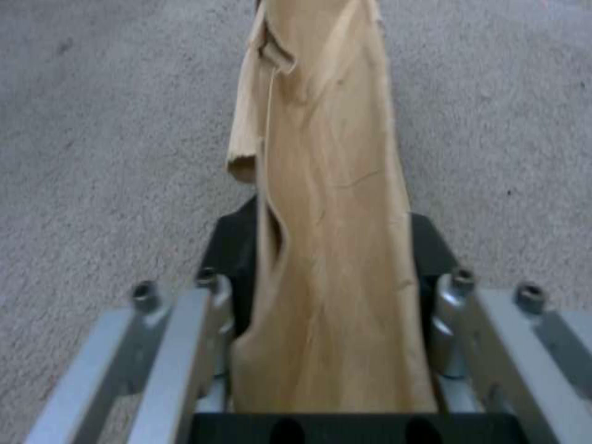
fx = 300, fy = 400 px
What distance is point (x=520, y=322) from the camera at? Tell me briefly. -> It's 3 in away.
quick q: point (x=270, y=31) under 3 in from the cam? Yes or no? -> no
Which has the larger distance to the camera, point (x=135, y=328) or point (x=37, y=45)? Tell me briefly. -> Point (x=37, y=45) is more distant.
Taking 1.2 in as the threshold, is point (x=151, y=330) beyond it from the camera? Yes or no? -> yes
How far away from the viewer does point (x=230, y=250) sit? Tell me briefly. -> 4 in.
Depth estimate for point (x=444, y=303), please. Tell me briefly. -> Roughly 3 in from the viewpoint.
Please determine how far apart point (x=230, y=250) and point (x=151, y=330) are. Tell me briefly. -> Looks like 1 in.
